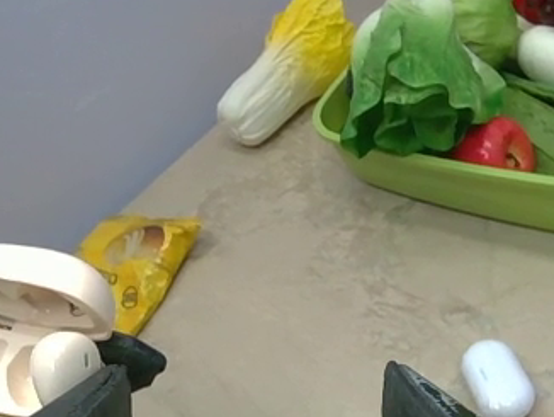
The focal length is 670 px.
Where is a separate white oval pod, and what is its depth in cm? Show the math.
Location: (500, 385)
Edges: (473, 394), (522, 369)
Size in pixels = sqrt((522 - 473)^2 + (394 - 369)^2) = 55 px
Actual size: about 3.7 cm
Distance = focal length * actual size / size in pixels = 670 * 3.7 / 55 = 45.1 cm
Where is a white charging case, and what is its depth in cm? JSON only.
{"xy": [31, 295], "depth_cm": 16.1}
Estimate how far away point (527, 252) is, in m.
0.559
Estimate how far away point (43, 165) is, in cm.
79.1
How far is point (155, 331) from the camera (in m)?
0.670
